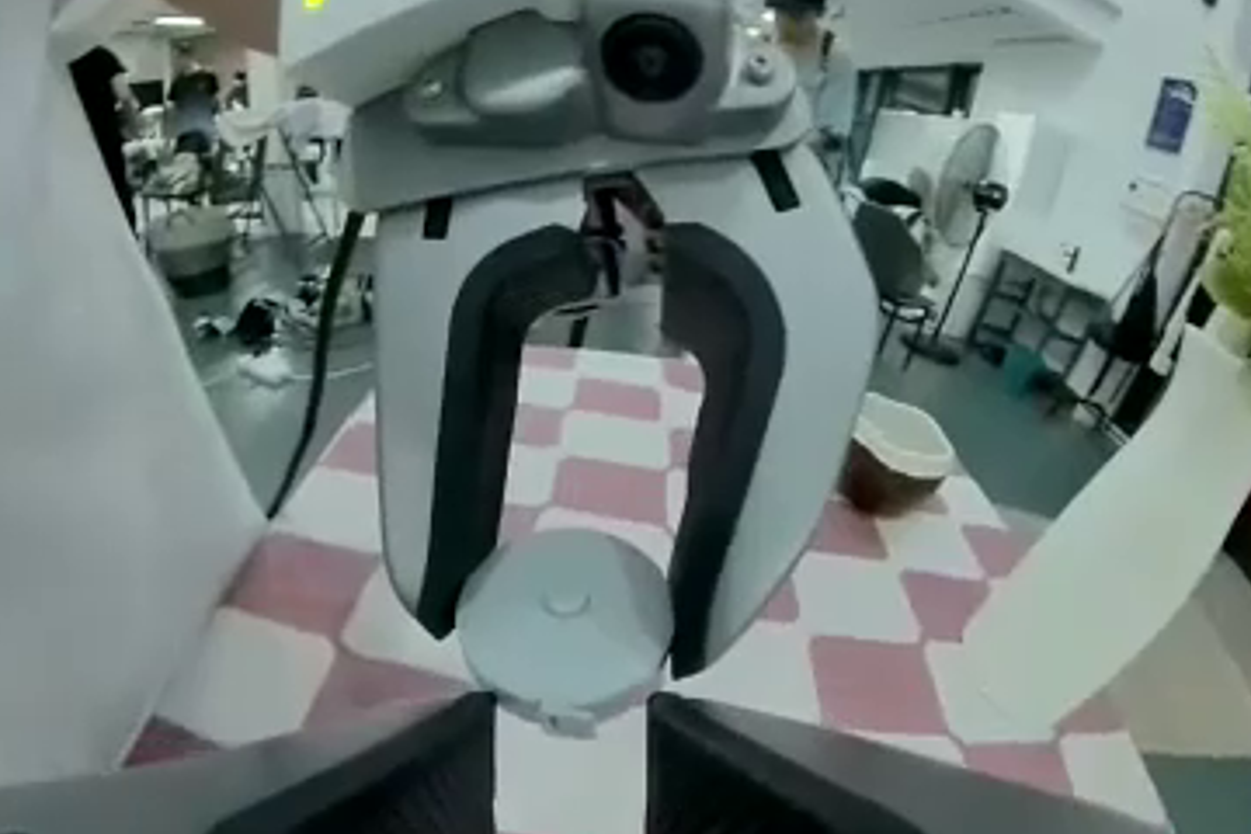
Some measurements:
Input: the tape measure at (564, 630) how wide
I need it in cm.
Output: 4.9 cm
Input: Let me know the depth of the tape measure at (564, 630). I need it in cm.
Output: 12.1 cm
